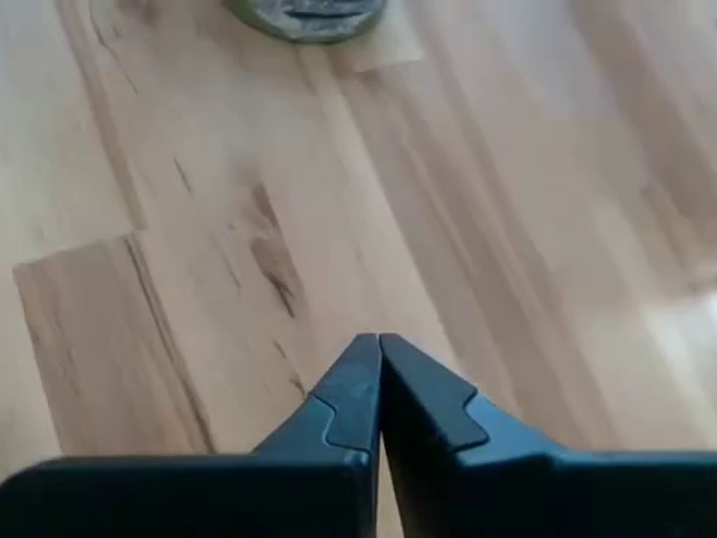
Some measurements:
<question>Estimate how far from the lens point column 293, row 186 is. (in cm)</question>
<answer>Roughly 18.4 cm from the viewpoint.</answer>
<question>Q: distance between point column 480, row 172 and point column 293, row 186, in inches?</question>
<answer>They're about 3.1 in apart.</answer>
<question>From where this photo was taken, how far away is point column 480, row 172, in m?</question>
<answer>Point column 480, row 172 sits about 0.207 m away.</answer>
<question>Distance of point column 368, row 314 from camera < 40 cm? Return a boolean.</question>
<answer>true</answer>
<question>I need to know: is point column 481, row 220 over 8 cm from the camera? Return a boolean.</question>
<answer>true</answer>
